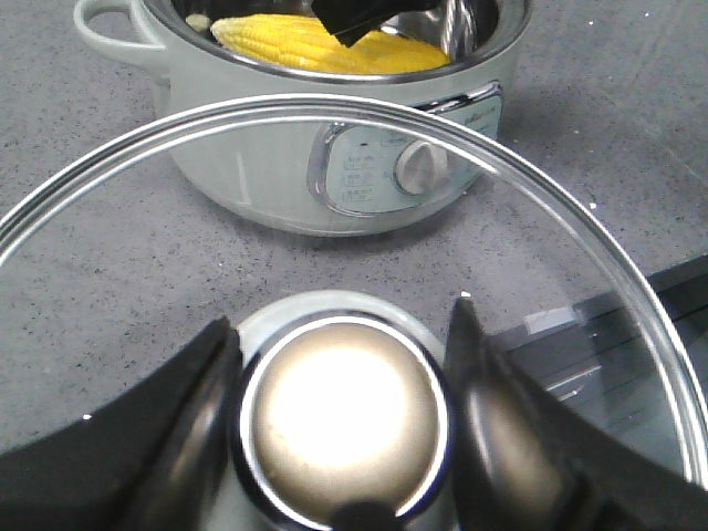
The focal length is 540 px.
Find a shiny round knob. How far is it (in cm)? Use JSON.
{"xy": [422, 165], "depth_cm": 29.3}
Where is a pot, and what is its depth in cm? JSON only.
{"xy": [350, 181], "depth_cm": 29.7}
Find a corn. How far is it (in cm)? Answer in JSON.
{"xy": [295, 41], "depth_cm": 36.7}
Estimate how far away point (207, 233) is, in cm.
36.7
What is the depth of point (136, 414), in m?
0.079
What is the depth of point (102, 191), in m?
0.384
